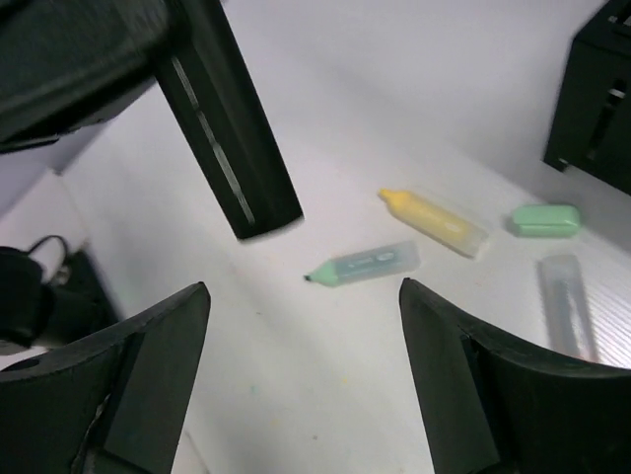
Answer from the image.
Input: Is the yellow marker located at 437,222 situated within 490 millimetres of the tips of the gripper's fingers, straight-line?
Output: yes
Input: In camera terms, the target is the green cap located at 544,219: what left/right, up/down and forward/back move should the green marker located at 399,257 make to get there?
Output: 100 millimetres right, 29 millimetres up, 36 millimetres back
